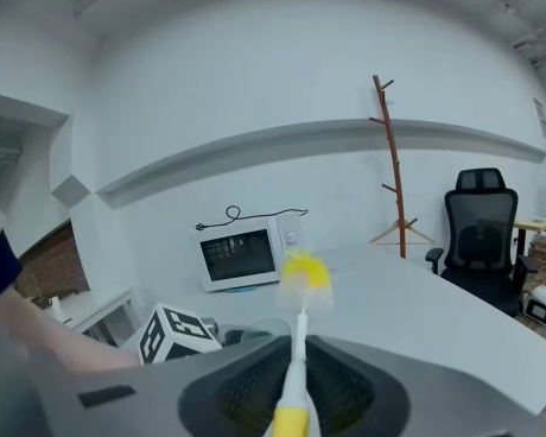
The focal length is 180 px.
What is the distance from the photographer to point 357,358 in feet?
0.20

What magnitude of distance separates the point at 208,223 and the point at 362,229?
98.9 centimetres

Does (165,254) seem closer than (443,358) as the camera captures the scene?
No

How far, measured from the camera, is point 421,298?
0.34 metres

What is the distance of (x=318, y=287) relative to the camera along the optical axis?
5.94 inches

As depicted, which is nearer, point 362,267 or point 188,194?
point 362,267

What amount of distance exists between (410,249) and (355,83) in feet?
3.66

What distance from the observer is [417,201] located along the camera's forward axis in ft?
3.34

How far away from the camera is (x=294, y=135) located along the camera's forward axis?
107.4cm

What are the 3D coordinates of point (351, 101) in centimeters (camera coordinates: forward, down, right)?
(89.9, -68.7, 42.7)

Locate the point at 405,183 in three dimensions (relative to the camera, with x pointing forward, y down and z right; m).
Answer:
(1.023, -0.265, 0.876)

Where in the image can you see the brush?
(292, 419)

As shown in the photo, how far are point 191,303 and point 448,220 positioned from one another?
170.2 centimetres

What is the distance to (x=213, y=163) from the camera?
1.12m

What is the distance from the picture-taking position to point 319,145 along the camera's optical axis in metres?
1.06

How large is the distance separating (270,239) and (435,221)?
1.24 meters

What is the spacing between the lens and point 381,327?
0.959 ft
